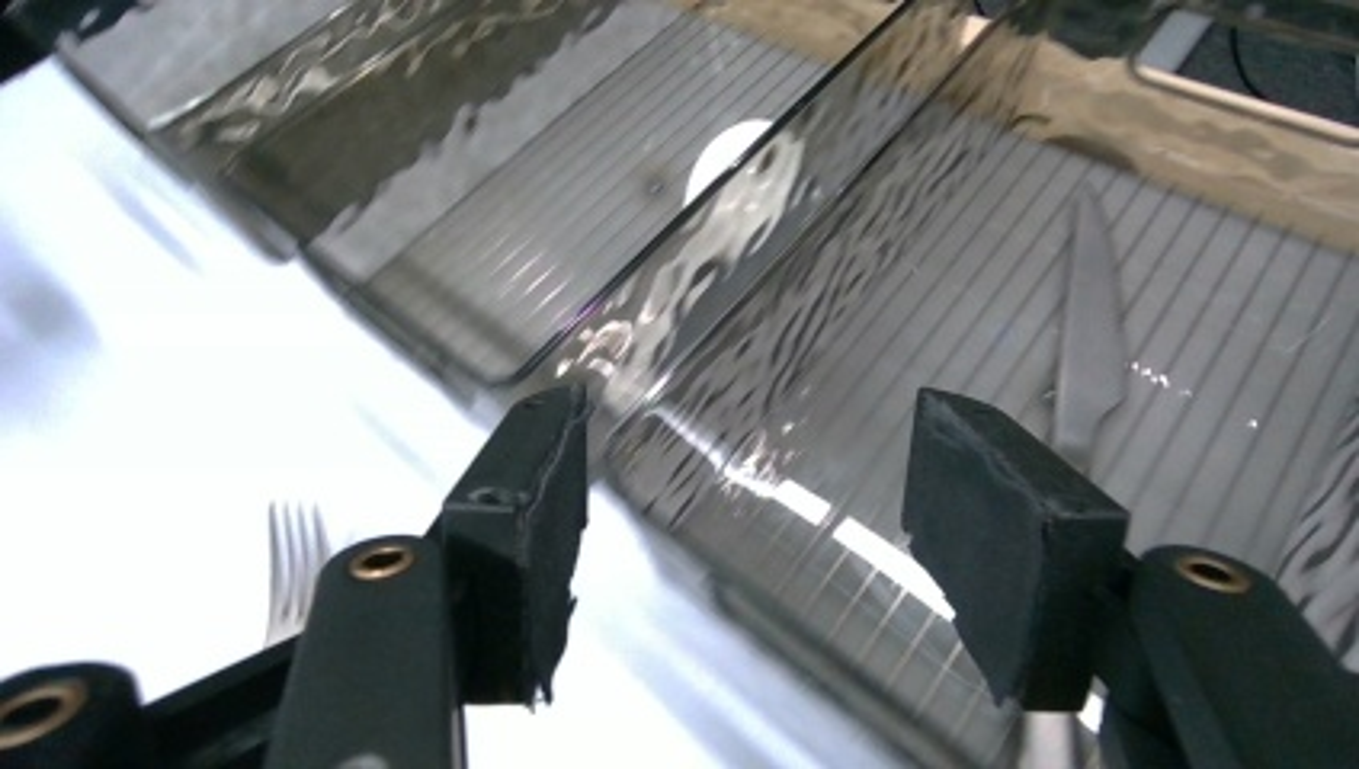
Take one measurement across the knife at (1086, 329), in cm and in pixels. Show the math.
Physical size ≈ 2.1 cm
Opposite edges: (1062, 327), (1123, 333)
Size in pixels = √((1123 − 1062)² + (333 − 327)²) = 61 px
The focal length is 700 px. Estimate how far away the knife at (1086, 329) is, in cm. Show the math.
Depth = focal length × physical size ÷ size in pixels = 700 × 2.1 ÷ 61 = 24.1 cm
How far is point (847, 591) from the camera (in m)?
0.213
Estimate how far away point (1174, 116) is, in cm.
26.3
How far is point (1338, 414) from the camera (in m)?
0.220
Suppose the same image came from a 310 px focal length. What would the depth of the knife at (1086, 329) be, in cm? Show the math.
Depth = focal length × physical size ÷ size in pixels = 310 × 2.1 ÷ 61 = 10.7 cm
